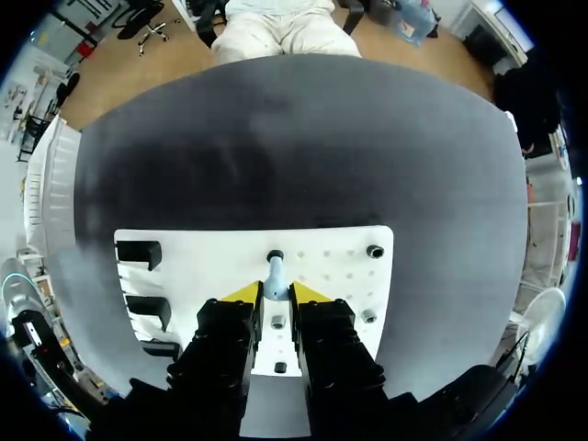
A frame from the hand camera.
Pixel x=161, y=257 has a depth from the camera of 0.16 m.
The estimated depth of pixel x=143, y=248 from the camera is 0.14 m.
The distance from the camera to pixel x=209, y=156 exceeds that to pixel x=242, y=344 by 0.10 m.
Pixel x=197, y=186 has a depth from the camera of 0.17 m.
